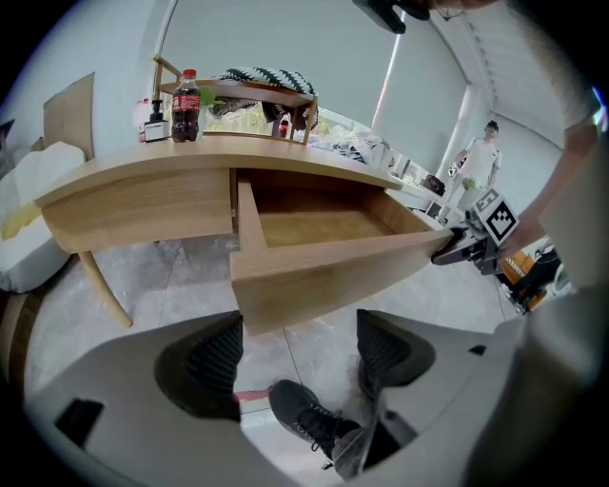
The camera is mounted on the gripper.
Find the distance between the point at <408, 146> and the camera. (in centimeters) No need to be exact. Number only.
128
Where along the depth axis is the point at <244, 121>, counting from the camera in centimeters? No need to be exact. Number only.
96
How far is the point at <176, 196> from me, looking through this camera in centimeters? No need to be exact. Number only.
16
